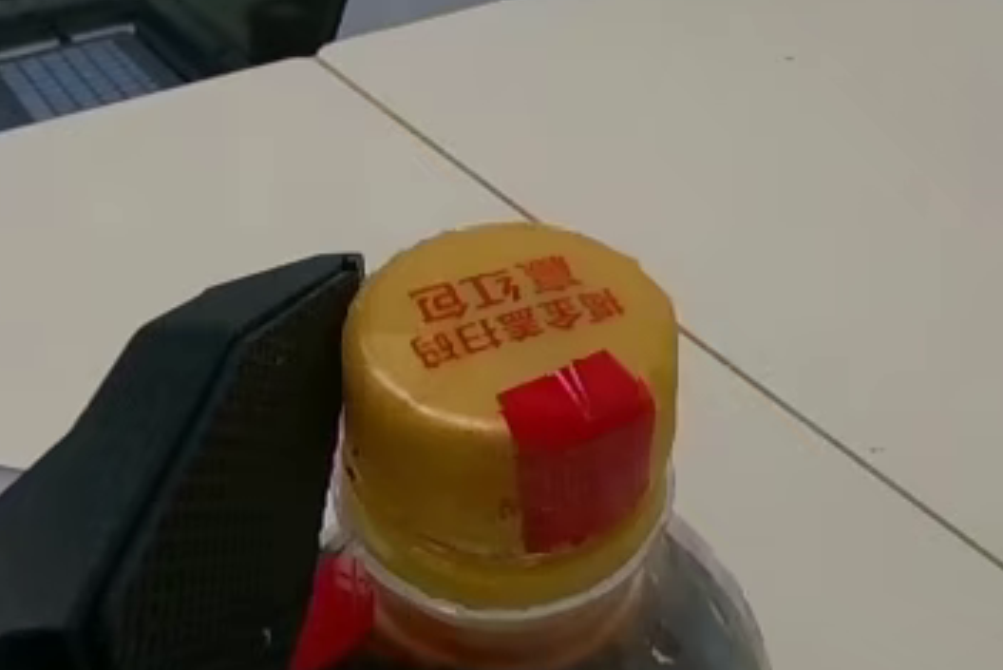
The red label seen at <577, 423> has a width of 0.4 in.
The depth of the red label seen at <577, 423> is 3.2 in.
